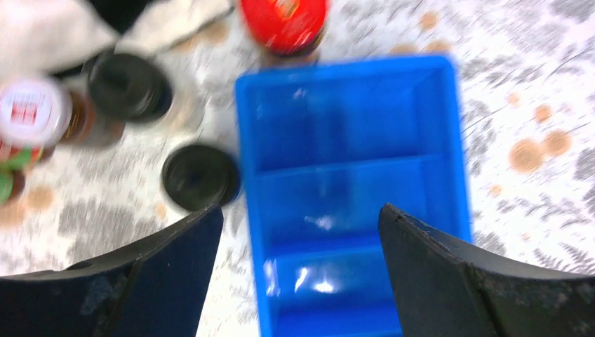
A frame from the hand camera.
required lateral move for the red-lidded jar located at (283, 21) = Left
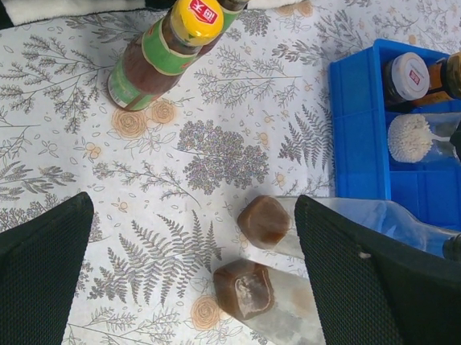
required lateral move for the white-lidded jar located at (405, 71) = Right
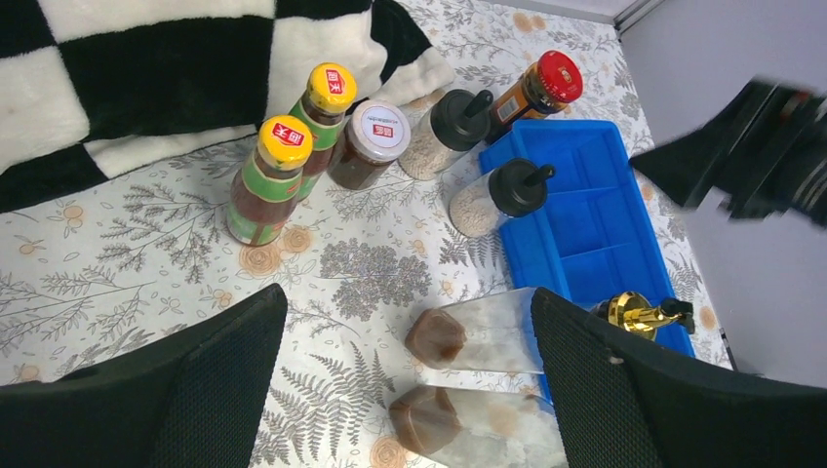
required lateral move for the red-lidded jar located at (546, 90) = Right
